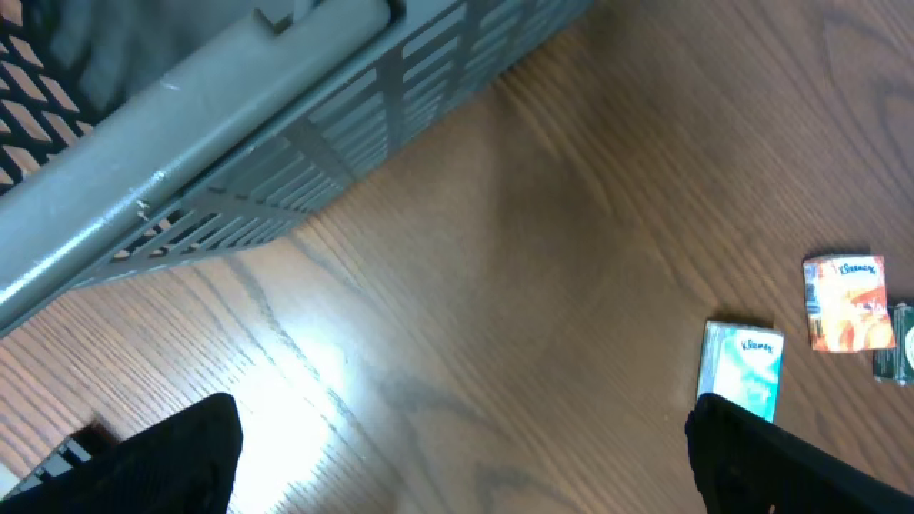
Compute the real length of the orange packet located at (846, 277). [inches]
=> roughly 3.0 in
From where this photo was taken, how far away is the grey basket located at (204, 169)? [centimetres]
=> roughly 12.1 cm
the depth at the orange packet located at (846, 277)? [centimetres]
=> roughly 35.5 cm
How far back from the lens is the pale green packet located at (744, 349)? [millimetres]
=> roughly 344 mm
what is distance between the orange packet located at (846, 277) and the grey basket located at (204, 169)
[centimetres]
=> roughly 43.5 cm
